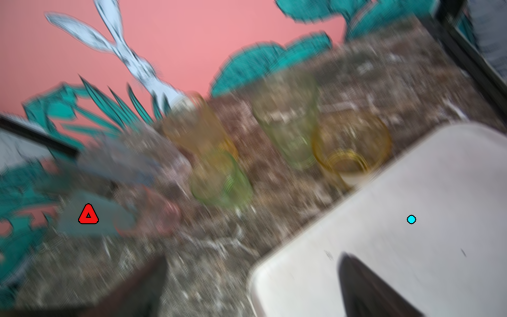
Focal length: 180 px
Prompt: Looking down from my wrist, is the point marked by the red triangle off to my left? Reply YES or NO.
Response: YES.

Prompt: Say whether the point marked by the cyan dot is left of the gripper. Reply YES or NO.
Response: NO.

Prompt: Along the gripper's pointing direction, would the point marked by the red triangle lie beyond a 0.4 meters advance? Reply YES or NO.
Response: NO.

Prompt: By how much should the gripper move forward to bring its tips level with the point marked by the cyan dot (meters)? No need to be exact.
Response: 0.11 meters or so.

